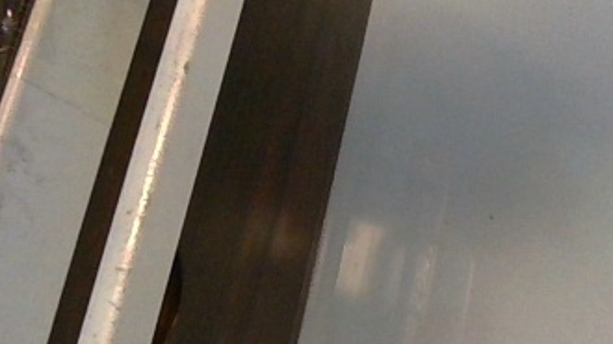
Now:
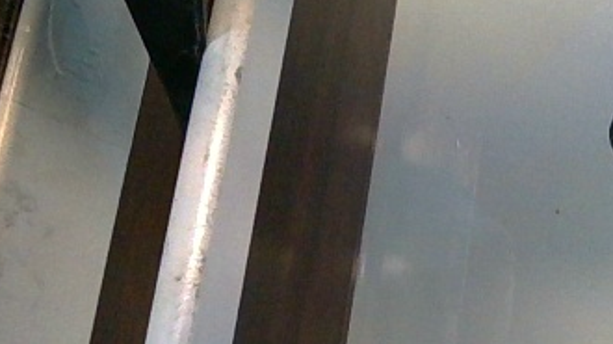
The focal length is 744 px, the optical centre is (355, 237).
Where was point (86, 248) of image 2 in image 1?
[68, 196]
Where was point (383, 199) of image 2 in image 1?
[345, 200]
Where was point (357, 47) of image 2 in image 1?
[325, 64]
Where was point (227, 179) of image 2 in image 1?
[173, 143]
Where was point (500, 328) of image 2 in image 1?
[438, 317]
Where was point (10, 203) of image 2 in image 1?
[12, 153]
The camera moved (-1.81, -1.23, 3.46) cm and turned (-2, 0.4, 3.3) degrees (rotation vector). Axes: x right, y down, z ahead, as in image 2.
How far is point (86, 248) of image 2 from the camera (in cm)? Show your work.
Match in image 1: (68, 196)
Lens distortion: small
Without the rotation = (68, 196) rotated by (2, -0.4, -3.3) degrees = (59, 187)
Shift in y = 187 − 248 = -61 px
Pixels from centre = 187 − 237 = -50 px
Depth = (focal length × move down − pixels from centre × move ahead) / shift = (744 × (-1.23) − (-50) × 3.46) / (-61) = (-915.12 − (-173)) / (-61) = -742.12 / (-61) = 12.2 cm
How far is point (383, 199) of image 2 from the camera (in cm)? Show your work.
Match in image 1: (345, 200)
Lens distortion: small
Without the rotation = (345, 200) rotated by (2, -0.4, -3.3) degrees = (337, 175)
Shift in x = 337 − 383 = -46 px
Pixels from centre = 337 − 355 = -18 px
Depth = (focal length × move right − pixels from centre × move ahead) / shift = (744 × (-1.81) − (-18) × 3.46) / (-46) = (-1346.64 − (-62.28)) / (-46) = -1284.36 / (-46) = 27.9 cm
